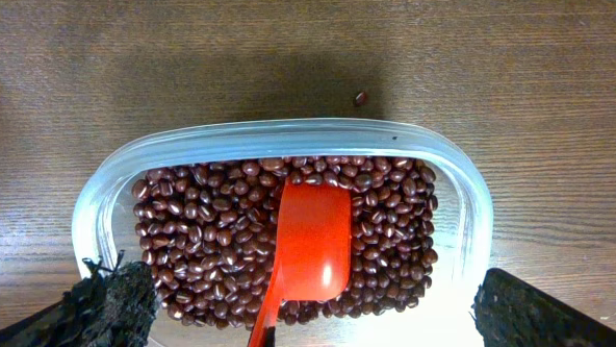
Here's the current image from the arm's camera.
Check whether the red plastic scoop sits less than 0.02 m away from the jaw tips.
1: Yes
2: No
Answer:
2
